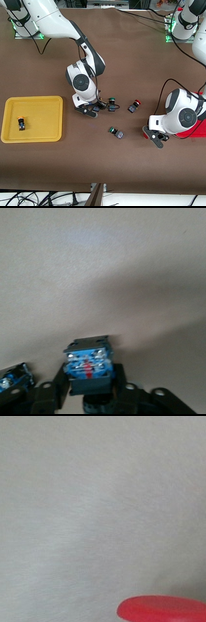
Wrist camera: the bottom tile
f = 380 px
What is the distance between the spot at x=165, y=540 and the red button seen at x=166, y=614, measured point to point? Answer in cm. around 7.4 cm
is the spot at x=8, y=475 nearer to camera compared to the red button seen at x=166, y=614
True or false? false
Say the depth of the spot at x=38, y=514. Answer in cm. around 20.8 cm
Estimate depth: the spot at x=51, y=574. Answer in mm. around 204 mm
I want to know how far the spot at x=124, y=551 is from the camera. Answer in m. around 0.202 m
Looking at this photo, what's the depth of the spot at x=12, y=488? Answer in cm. around 21.1 cm
